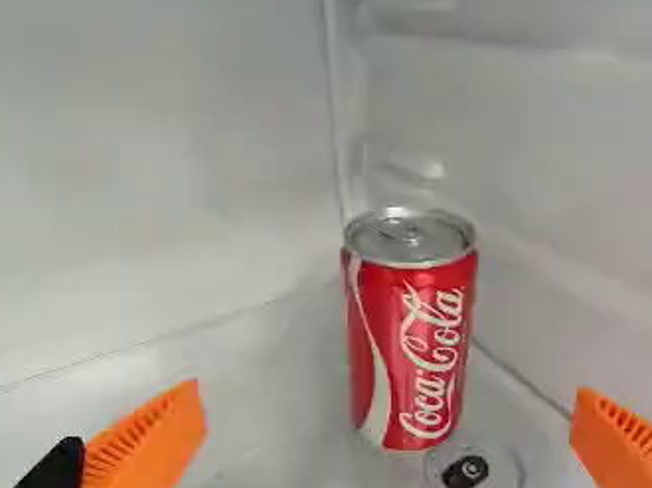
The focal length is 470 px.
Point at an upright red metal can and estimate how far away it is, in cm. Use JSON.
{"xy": [411, 340], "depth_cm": 18.8}
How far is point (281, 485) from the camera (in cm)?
36.5
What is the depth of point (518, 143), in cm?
21.8
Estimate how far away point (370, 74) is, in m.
0.297
